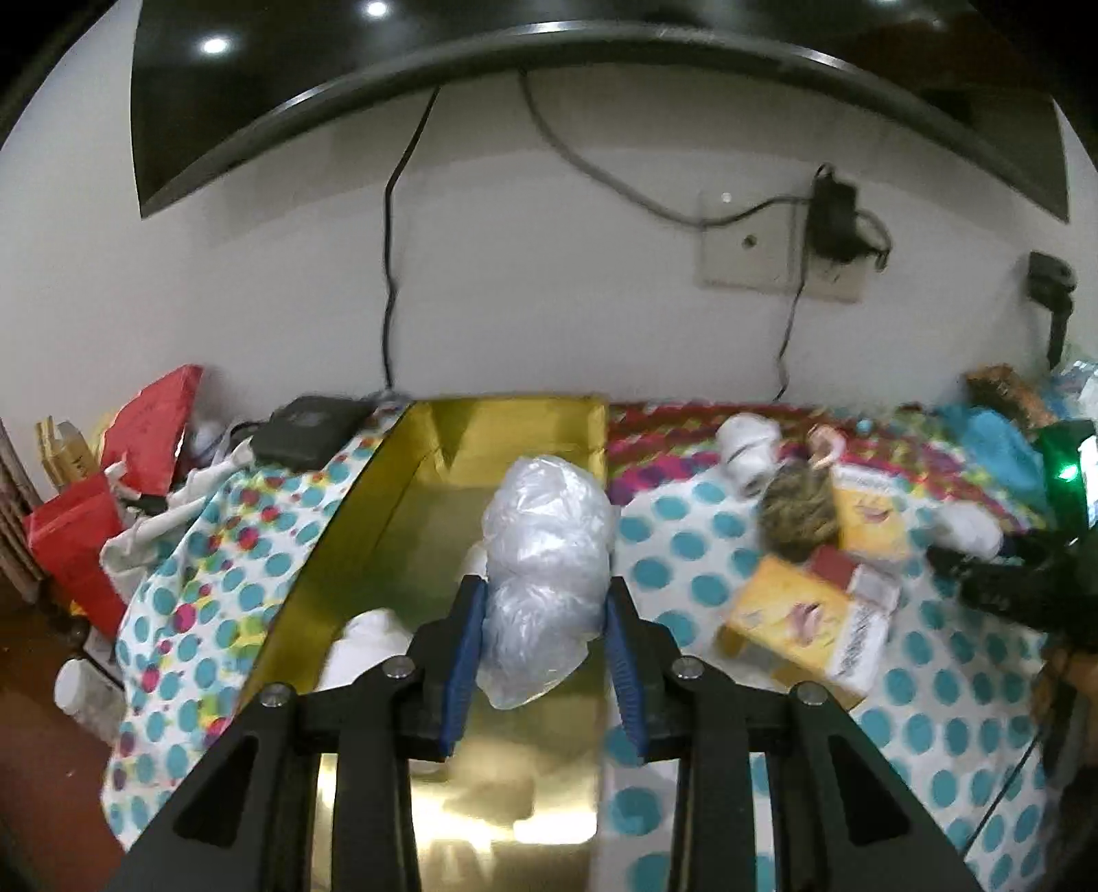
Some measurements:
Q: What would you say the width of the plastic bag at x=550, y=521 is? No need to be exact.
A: Around 3 centimetres.
